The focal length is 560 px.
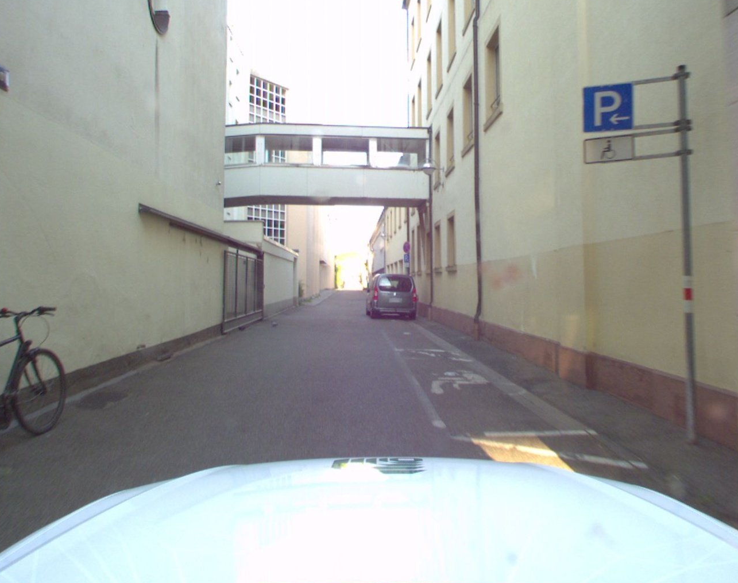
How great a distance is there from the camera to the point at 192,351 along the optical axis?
1059cm

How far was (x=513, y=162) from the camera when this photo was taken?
33.0ft

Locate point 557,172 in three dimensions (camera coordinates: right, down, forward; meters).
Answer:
(2.61, -1.63, 7.58)

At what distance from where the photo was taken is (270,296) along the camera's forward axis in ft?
71.1

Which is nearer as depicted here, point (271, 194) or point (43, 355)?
point (43, 355)

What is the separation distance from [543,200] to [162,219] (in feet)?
19.8

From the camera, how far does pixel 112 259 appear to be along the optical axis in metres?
7.16

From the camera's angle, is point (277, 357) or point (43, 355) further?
point (277, 357)

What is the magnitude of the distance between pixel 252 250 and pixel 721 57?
51.3ft

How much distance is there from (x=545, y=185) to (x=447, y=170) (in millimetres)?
9299

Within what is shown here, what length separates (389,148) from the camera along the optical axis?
2243 centimetres

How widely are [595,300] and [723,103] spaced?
4.69 m

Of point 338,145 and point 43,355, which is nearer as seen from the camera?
point 43,355

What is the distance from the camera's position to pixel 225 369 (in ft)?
28.4

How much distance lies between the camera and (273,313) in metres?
22.3

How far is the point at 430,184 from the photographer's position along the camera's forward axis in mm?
20515

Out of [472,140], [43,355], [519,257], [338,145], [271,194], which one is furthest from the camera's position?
[338,145]

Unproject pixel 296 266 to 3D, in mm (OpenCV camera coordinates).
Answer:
(-4144, -1476, 32044)

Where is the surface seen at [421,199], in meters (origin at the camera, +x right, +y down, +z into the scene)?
(1.98, -3.45, 20.58)

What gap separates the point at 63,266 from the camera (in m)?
5.98

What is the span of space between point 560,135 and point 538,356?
338cm

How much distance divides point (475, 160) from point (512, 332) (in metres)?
4.58

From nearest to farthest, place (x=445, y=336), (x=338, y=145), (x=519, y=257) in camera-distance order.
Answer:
(x=519, y=257) → (x=445, y=336) → (x=338, y=145)
